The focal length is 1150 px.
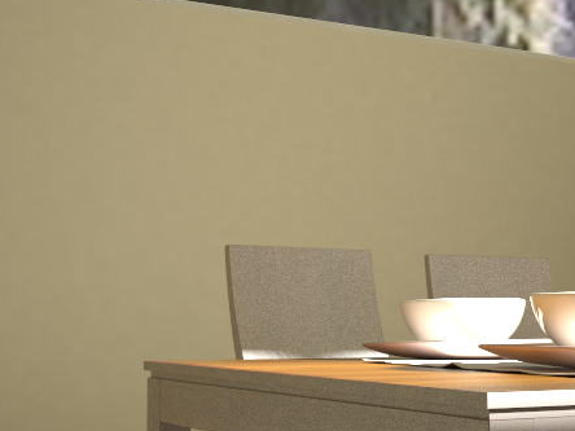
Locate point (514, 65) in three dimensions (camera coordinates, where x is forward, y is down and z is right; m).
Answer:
(5.81, -0.75, 1.15)

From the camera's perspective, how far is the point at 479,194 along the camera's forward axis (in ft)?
18.5

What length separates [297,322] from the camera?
2368 millimetres

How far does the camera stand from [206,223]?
496 centimetres

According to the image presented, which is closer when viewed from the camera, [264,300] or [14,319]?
[264,300]

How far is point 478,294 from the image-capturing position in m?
2.69

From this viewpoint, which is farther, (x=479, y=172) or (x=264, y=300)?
(x=479, y=172)

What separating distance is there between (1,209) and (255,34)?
4.53 feet

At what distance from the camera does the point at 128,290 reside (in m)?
4.78

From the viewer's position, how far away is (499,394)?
1.16 m

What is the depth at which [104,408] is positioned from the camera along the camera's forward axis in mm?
4687

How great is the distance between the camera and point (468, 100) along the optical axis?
223 inches

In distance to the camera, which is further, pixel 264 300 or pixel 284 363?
pixel 264 300

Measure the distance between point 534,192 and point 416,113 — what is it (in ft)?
2.60

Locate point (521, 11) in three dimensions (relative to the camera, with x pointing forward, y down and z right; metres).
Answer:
(6.00, -1.06, 1.21)

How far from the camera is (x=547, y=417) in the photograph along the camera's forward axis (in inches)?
47.1

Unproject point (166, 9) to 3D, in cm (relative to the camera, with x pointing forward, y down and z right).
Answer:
(496, -87, -51)

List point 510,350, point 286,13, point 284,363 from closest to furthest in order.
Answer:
point 510,350 → point 284,363 → point 286,13

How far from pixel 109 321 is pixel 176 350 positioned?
32 cm

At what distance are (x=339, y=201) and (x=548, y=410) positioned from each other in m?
4.09

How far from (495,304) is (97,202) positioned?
2977 mm

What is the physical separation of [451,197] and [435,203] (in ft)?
0.32

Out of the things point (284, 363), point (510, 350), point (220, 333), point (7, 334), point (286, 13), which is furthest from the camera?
point (286, 13)
